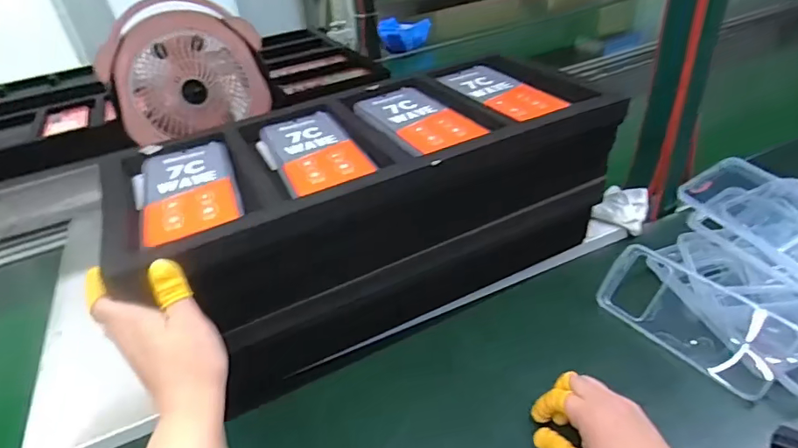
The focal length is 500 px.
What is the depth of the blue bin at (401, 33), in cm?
139.3
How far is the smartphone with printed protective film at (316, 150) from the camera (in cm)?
48.4
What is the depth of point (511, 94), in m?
0.542
